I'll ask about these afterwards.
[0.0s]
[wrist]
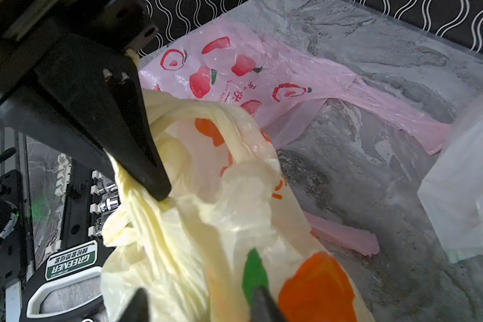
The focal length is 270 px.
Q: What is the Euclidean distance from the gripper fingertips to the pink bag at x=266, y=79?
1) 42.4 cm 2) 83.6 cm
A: 1
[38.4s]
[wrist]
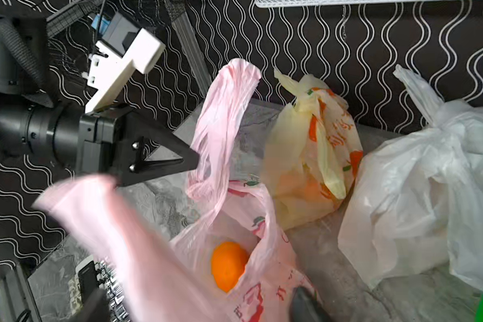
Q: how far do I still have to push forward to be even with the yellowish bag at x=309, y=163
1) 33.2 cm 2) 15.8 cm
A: 1
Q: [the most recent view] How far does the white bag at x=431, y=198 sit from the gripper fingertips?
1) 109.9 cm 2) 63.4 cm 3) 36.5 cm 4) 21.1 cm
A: 3
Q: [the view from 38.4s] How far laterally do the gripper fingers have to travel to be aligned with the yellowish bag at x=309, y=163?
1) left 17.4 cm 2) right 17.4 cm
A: 2
